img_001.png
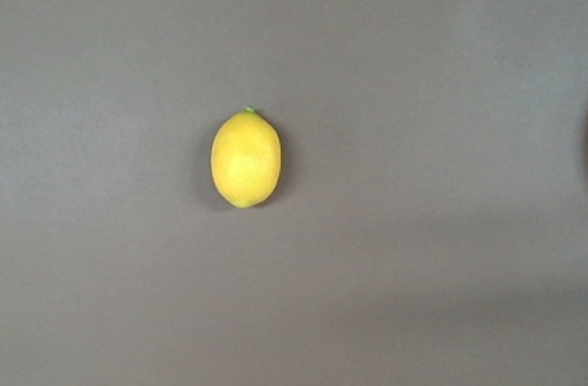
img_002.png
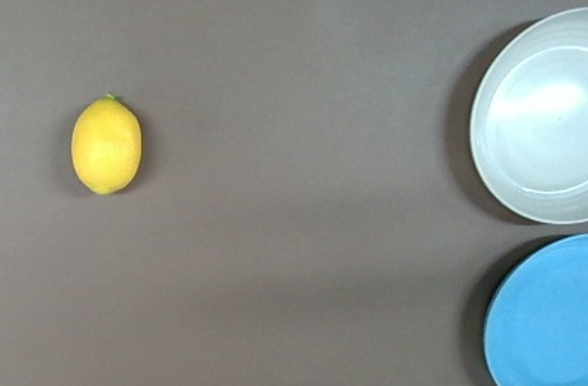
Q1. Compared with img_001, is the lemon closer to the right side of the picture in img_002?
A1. no

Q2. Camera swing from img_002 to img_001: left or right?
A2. left

